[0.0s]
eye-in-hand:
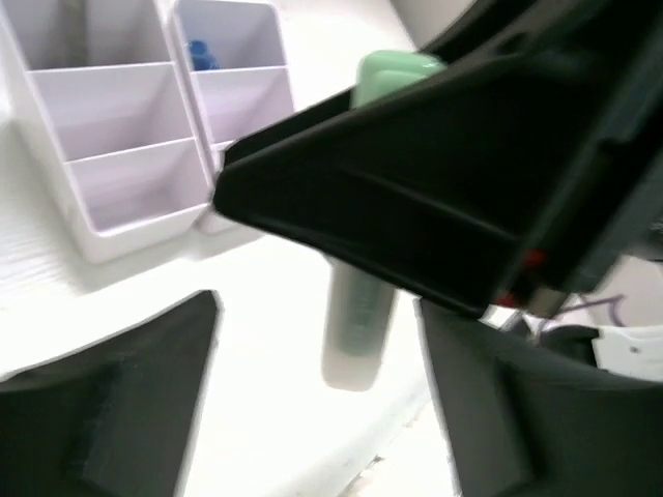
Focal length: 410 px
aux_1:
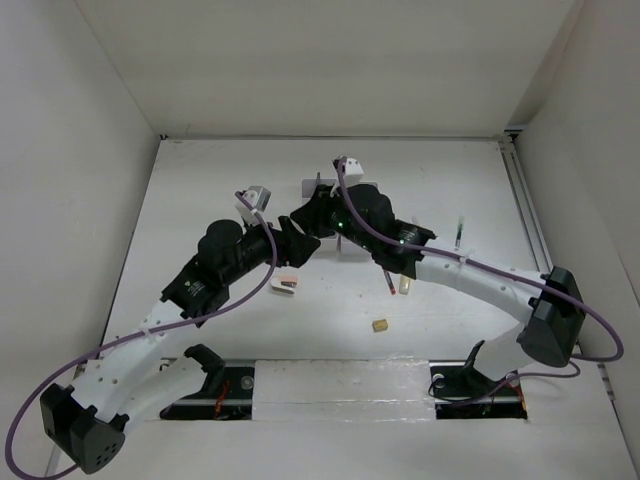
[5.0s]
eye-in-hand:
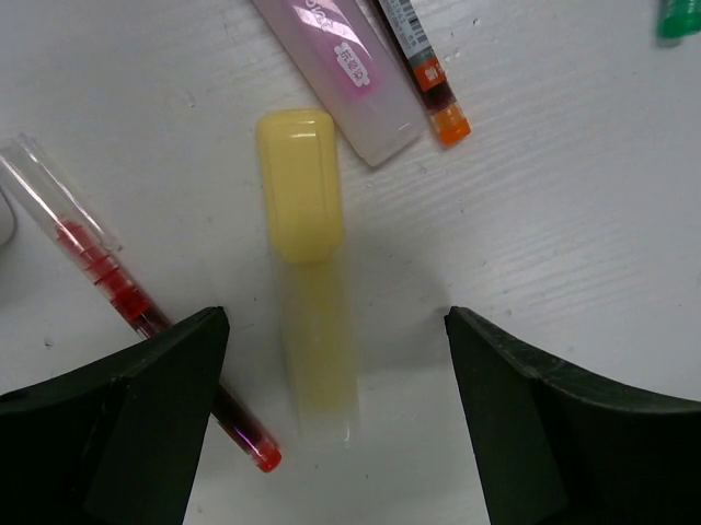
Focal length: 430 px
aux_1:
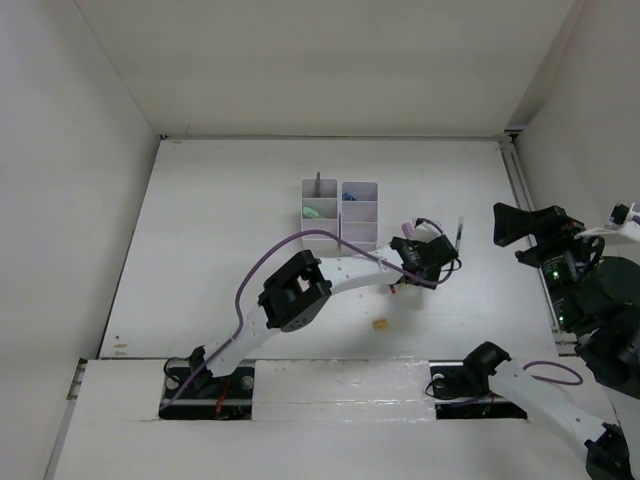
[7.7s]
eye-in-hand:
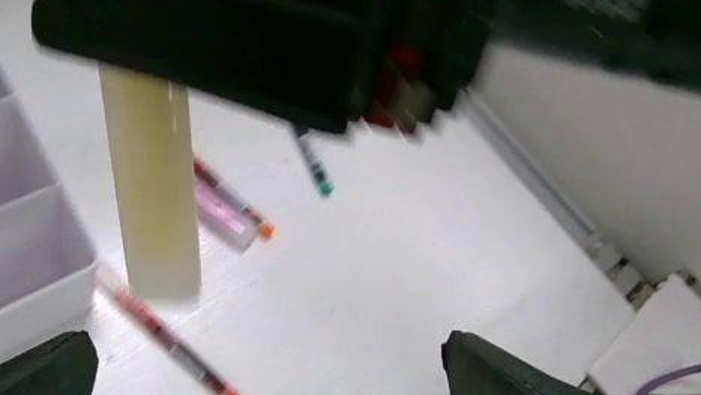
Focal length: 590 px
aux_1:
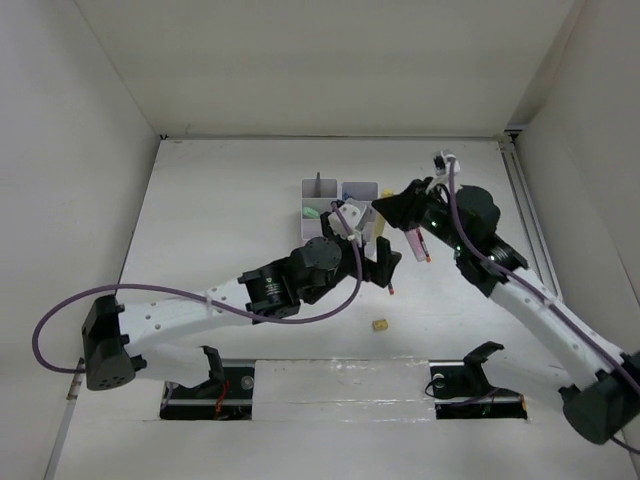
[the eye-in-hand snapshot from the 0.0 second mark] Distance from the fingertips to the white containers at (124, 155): 21.0cm.
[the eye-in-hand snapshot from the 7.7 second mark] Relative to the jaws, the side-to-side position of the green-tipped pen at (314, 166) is 2.7cm to the right.
